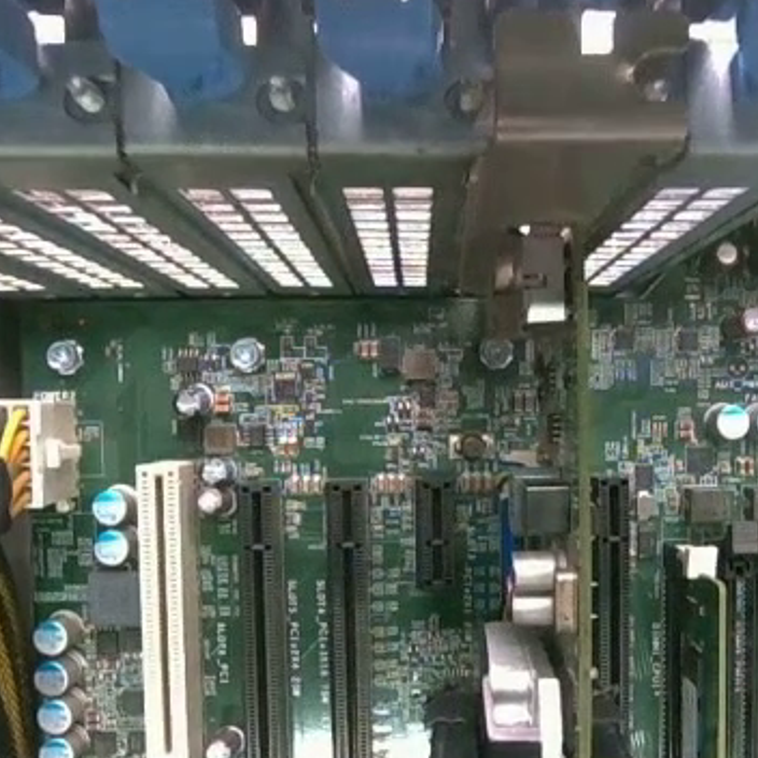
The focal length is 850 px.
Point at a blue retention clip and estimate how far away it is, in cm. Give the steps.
Position in the image: (369, 18)
Edges: (317, 17), (435, 7)
Span in the image = √((435 − 317)² + (17 − 7)²) = 118 px
True span ≈ 1.1 cm
Depth = focal length × true span / span in the image = 850 × 1.1 / 118 = 7.9 cm
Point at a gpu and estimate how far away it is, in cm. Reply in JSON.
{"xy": [535, 748], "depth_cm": 12.1}
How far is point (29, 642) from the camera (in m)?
0.195
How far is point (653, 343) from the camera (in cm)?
20.6
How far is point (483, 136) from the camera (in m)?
0.095
